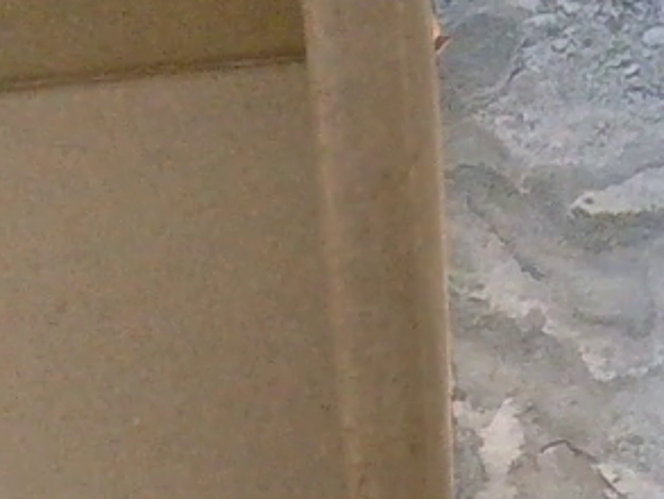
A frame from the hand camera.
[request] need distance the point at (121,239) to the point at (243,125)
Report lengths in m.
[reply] ~0.023 m.
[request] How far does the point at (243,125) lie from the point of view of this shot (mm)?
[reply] ~122 mm.
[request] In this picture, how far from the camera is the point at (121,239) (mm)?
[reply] ~125 mm.
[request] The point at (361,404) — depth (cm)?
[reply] ~6.0 cm.
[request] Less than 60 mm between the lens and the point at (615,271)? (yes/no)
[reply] No.
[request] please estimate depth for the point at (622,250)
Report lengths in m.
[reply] ~0.116 m.
